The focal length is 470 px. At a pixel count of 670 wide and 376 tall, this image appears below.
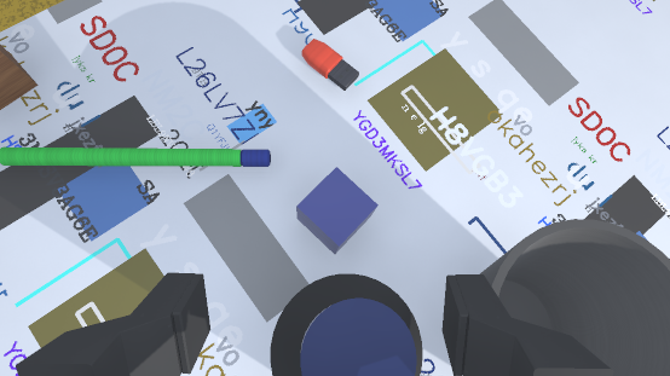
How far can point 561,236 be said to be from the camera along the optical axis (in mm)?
164

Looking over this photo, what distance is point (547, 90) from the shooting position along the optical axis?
0.259 meters

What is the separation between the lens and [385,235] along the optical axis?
0.230 meters

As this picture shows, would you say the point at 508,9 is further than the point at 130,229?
Yes

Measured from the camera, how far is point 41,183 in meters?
0.225

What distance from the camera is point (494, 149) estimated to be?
247 mm

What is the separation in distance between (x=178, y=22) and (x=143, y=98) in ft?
0.157

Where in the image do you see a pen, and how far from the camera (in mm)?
[125, 156], 223 mm

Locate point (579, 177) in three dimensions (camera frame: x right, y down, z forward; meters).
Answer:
(0.131, -0.006, 0.246)

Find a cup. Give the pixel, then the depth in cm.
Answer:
(612, 306), 18.3 cm

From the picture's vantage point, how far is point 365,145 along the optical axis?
0.242 meters

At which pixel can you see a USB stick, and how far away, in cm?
(329, 64), 24.3 cm

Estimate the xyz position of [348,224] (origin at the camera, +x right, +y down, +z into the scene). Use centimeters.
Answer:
(0.6, 1.6, 20.4)

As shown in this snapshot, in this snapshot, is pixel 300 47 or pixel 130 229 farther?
pixel 300 47

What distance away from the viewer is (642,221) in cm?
24.1

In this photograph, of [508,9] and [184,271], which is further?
[508,9]

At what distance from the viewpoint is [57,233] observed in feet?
0.718

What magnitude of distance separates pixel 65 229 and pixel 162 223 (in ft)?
0.141

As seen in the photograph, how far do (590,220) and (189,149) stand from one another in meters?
0.175

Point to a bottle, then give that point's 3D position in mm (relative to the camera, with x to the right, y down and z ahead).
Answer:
(346, 337), at (3, 39, 121)

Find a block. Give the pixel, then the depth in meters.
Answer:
(335, 209), 0.205 meters

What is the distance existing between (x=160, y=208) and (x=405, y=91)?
140mm
